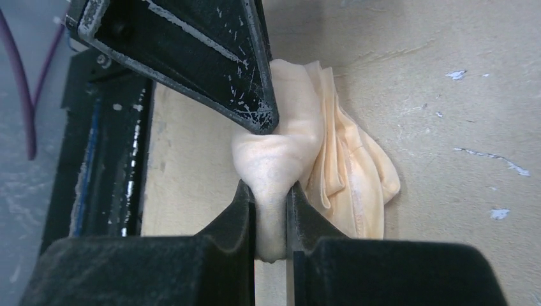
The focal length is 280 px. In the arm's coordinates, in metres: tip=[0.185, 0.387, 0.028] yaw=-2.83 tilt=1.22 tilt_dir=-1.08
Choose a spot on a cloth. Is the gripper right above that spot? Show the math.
Cloth: pixel (318, 152)
Where the gripper would land: (272, 185)
Offset right in the image ≈ 0.027 m
Offset up in the image ≈ 0.015 m
Image right, in the arm's axes = (cos(yaw), sin(yaw)) = (cos(-2.83), sin(-2.83)) = (-0.952, -0.307)
Image up, in the arm's axes = (-sin(yaw), cos(yaw)) = (0.307, -0.952)
Move = offset right × image right + offset up × image up = 0.027 × (-0.952, -0.307) + 0.015 × (0.307, -0.952) = (-0.021, -0.023) m
New position = tip + move = (0.185, 0.387) + (-0.021, -0.023) = (0.164, 0.364) m
Distance to move = √((-0.021)² + (-0.023)²) = 0.031 m
Lined up (within 0.02 m)? 0.031 ≥ 0.02, so no
